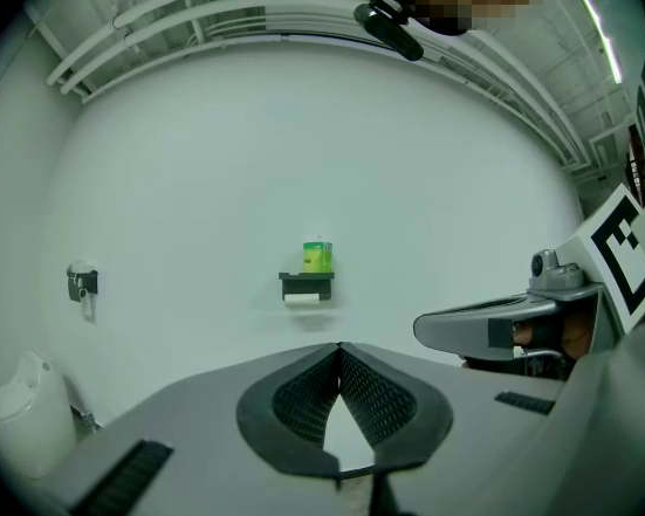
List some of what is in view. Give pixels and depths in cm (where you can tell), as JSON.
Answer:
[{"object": "small valve", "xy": [82, 281]}, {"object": "green can", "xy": [316, 256], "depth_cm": 53.4}, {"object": "small white roll", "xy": [301, 298], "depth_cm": 51.7}]

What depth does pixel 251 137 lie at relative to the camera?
0.631m

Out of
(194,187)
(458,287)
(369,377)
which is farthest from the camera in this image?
(458,287)

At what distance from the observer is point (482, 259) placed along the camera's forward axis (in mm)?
691

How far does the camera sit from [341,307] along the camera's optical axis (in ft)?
2.022

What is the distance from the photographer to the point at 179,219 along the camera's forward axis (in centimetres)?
58.3

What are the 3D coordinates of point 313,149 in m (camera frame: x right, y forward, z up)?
(-0.045, 0.648, 0.440)

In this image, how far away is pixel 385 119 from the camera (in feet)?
2.269

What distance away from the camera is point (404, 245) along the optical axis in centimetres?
65.2

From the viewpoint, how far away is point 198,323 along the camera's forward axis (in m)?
0.564

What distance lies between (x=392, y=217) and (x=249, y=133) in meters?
0.690

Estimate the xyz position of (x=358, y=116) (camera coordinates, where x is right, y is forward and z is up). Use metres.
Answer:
(0.157, 0.680, 0.665)

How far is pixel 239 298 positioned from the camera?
0.587 m

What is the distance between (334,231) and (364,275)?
0.647 feet

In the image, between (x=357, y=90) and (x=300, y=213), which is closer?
(x=300, y=213)

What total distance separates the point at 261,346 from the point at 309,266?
341 mm

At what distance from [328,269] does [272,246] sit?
0.218 meters
